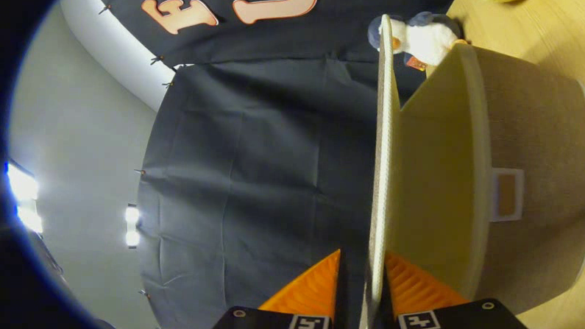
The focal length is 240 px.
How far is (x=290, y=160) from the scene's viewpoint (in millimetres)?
941

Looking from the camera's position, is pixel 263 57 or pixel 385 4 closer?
pixel 385 4

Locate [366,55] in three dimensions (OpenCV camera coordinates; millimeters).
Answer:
(269, -492, 824)

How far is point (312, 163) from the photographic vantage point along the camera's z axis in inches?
36.10

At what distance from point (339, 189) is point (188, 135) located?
2.511 ft

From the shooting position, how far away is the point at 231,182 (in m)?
0.990

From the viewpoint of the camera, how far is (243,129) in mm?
1022

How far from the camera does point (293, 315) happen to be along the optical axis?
0.076 m

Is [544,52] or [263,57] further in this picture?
[263,57]

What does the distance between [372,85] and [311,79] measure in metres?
0.254

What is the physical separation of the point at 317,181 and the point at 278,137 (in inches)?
10.16

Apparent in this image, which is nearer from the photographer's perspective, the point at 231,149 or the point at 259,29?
the point at 259,29

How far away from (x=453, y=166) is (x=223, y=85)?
3.536 feet

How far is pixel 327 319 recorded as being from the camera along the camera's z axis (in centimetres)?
7.2

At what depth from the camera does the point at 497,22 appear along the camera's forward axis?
0.229 meters

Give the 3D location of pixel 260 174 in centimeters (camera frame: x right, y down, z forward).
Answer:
(-13.1, 4.7, 96.3)

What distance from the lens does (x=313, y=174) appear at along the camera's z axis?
35.68 inches

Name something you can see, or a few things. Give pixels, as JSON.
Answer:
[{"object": "small rectangular label holder", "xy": [508, 193]}, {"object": "storage box", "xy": [536, 170]}]
